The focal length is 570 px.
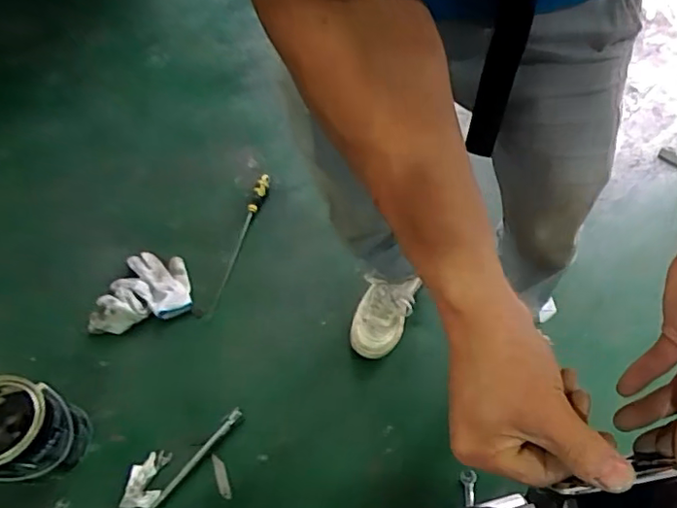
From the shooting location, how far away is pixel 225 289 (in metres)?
1.333

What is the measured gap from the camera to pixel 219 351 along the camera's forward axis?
4.034ft

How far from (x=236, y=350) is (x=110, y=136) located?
0.654 metres

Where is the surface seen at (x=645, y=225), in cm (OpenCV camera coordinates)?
(77.5, -7.7, 134.4)

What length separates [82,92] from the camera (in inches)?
65.52

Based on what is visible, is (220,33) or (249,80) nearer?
(249,80)

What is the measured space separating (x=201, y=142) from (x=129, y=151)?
0.168m

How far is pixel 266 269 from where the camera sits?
1351 millimetres

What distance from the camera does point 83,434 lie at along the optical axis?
1.151m

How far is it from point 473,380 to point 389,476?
841 millimetres

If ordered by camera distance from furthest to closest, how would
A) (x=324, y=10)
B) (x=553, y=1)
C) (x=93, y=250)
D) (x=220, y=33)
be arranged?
(x=220, y=33) > (x=93, y=250) > (x=553, y=1) > (x=324, y=10)

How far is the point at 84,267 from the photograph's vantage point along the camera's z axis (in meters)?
1.404

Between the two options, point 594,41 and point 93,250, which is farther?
point 93,250

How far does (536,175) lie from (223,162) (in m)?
1.076

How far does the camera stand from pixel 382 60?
0.330 meters

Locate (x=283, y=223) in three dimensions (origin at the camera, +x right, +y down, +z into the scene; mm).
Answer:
(-119, -64, 1407)

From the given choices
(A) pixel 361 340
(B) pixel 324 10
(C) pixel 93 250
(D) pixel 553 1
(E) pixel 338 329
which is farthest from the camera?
(C) pixel 93 250

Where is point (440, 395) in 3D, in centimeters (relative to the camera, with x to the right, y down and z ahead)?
(20.7, 28.9, 112.1)

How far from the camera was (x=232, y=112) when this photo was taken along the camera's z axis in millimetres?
1658

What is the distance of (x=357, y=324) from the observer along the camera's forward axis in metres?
1.197

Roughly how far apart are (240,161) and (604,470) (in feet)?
4.545

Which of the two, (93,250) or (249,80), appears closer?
(93,250)

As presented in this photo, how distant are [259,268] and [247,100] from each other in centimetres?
54.1
